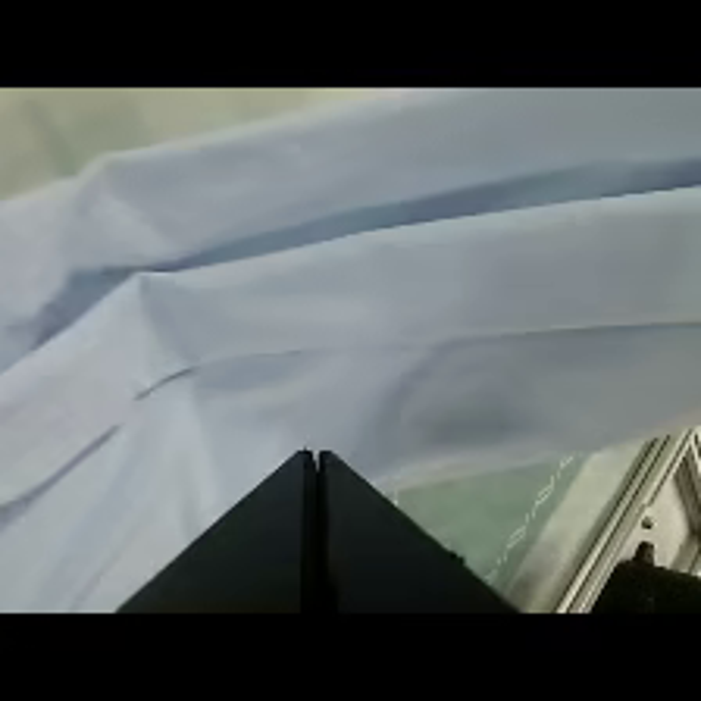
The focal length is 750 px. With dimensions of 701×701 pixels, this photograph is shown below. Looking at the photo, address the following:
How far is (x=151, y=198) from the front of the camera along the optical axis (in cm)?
25.5

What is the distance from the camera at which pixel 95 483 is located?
0.258 meters

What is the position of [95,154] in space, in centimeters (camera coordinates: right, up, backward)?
(-7.7, 7.0, -25.1)

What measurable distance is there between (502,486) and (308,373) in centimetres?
15.7

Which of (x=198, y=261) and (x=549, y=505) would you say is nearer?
(x=198, y=261)

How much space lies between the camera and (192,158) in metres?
0.259

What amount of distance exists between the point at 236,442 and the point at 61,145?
0.124 meters

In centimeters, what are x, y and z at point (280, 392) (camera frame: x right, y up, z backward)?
(-1.9, -1.2, -30.2)

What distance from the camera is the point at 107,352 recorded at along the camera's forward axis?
25.4 centimetres

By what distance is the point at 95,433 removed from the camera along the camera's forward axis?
0.253 meters

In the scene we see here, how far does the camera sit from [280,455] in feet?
1.003

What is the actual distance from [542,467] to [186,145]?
28.2 centimetres

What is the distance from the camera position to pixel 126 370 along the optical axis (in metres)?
0.259

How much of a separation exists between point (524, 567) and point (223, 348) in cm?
24.4

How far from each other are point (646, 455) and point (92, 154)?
421 mm

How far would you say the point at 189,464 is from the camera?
0.921 ft

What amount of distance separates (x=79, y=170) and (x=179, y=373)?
0.257 feet

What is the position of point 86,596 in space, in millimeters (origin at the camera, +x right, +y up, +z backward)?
(-82, -80, -256)

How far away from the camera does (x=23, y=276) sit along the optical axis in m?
0.239

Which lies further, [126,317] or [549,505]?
[549,505]

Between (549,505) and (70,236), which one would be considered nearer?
(70,236)
